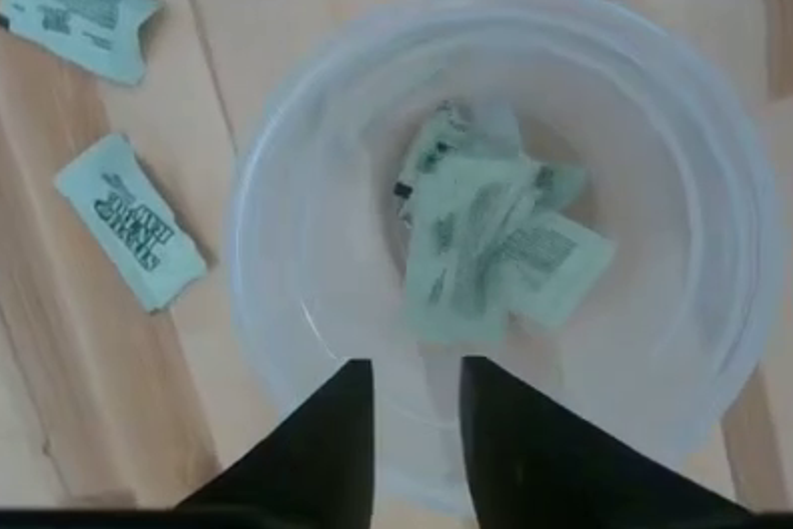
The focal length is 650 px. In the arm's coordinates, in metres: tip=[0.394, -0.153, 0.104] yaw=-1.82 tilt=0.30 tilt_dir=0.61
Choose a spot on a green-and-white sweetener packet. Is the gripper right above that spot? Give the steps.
Green-and-white sweetener packet: pixel (489, 253)
Spot straight below the gripper: (466, 289)
Offset right in the image ≈ 0.007 m
Offset up in the image ≈ 0.011 m
Image right, in the arm's axes = (cos(yaw), sin(yaw)) = (cos(-1.82), sin(-1.82)) = (-0.247, -0.969)
Image up, in the arm's axes = (-sin(yaw), cos(yaw)) = (0.969, -0.247)
Move = offset right · image right + offset up · image up = 0.007 · (-0.247, -0.969) + 0.011 · (0.969, -0.247) = (0.009, -0.009) m
Target = tip + move = (0.394, -0.153) + (0.009, -0.009) = (0.403, -0.162) m
Distance to move = √(0.009² + (-0.009)²) = 0.013 m
Lined up (within 0.02 m)? 0.013 < 0.02, so yes
